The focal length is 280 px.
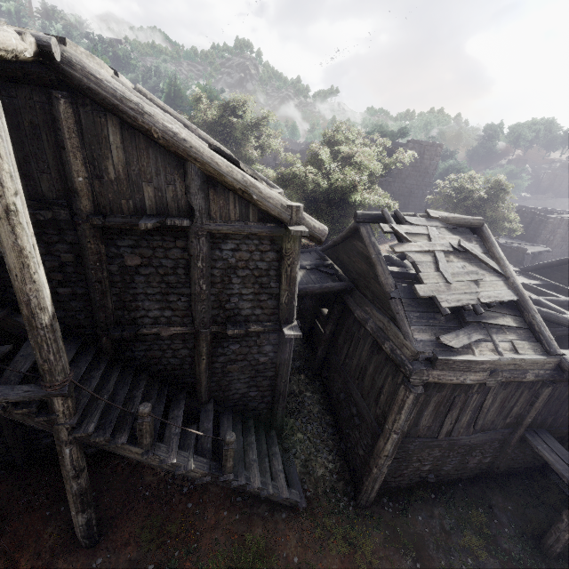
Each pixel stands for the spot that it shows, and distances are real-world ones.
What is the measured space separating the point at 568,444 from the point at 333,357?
8856mm

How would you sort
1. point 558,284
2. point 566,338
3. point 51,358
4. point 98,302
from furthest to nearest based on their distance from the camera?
point 558,284, point 566,338, point 98,302, point 51,358

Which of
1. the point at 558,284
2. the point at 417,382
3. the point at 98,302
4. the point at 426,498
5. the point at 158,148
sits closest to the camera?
the point at 158,148

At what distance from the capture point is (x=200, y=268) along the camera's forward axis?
7195 mm

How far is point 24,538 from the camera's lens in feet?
23.8

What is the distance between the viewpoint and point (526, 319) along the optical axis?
30.2ft

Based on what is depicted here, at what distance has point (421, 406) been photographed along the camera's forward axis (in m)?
8.16

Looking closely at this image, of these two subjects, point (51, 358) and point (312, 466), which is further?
point (312, 466)

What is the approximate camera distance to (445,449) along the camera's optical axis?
9.07 m

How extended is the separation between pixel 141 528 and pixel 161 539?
67cm

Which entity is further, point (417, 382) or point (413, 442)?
point (413, 442)

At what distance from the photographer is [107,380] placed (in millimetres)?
7172

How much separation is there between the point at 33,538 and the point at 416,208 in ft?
115

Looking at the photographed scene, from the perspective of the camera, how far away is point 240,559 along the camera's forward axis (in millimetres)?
7266

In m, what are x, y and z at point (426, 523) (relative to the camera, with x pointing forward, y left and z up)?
(8.88, -4.43, -7.45)

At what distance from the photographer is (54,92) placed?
5.30 m

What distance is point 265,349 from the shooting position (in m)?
8.77

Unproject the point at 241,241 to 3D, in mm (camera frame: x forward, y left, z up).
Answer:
(7336, 1112, 1112)

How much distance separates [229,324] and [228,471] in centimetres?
381

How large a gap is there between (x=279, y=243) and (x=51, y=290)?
5637mm

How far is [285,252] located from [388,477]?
7.96 meters

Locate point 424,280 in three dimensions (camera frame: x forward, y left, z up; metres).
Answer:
(8.34, -4.11, 0.12)

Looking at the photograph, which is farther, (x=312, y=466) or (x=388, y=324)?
(x=312, y=466)
